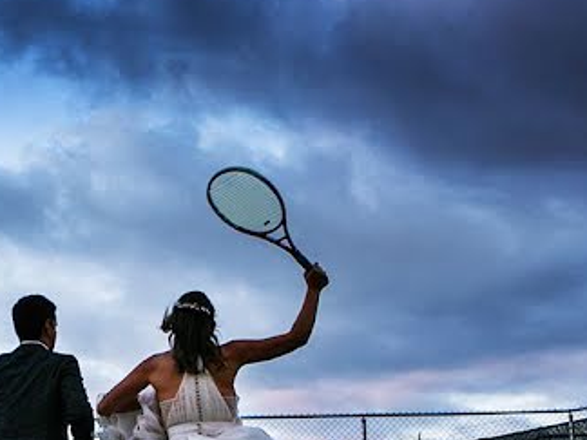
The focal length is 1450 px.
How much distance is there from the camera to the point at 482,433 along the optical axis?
1306 centimetres

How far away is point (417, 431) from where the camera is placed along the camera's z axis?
13042mm

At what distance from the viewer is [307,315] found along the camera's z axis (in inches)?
312

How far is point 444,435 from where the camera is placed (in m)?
13.0

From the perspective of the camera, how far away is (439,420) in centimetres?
1300

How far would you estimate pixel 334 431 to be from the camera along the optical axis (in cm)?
1286

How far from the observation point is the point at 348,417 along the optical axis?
42.4 feet

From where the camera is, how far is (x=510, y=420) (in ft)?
42.9
